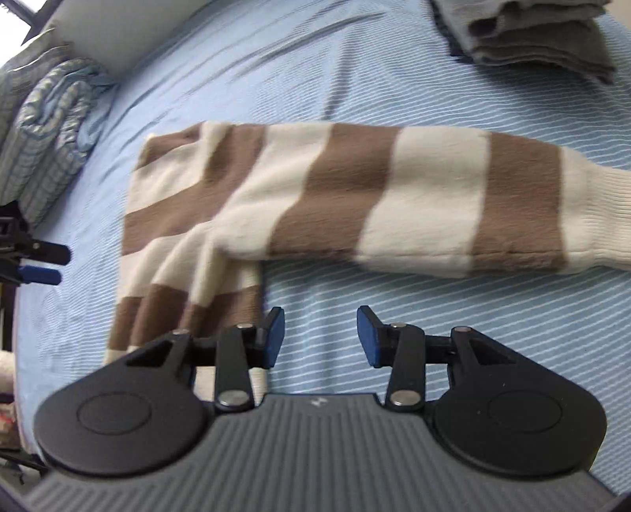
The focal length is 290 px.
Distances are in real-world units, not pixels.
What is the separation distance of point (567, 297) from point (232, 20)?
83.5cm

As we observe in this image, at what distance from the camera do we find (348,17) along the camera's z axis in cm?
33.4

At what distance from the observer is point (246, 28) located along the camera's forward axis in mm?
465

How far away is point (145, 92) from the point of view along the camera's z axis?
59.2 centimetres

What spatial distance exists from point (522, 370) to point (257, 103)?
1.244 ft

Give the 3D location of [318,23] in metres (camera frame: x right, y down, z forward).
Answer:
(-0.006, -0.377, 0.358)

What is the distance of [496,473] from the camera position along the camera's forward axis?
3.6 centimetres

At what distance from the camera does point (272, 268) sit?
0.780 feet

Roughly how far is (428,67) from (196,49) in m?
0.607

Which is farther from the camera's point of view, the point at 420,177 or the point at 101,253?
the point at 101,253

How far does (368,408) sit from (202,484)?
0.038 m

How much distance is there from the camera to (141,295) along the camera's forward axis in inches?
10.46

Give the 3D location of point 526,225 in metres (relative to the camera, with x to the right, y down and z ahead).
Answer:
(0.129, -0.021, 0.152)

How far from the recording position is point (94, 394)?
5.0 centimetres

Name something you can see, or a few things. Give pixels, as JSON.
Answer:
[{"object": "bunched blue-and-white quilt", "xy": [47, 130]}]

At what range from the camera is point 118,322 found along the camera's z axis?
0.863ft

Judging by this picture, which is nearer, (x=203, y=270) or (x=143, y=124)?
(x=203, y=270)
